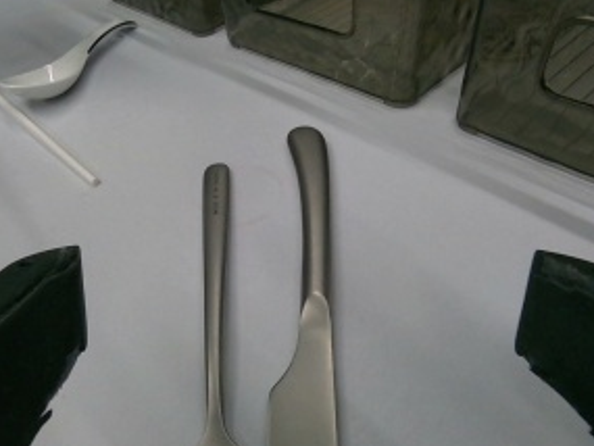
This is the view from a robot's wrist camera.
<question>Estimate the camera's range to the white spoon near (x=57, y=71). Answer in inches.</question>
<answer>approximately 11.4 inches</answer>
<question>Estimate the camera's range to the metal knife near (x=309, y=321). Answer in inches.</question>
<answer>approximately 6.5 inches</answer>
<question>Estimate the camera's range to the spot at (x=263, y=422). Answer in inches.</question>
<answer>approximately 5.6 inches</answer>
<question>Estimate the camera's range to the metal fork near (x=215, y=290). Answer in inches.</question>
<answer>approximately 6.9 inches</answer>
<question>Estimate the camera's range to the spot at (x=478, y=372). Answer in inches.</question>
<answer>approximately 5.9 inches</answer>
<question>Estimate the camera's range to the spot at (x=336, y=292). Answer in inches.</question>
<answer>approximately 6.8 inches</answer>
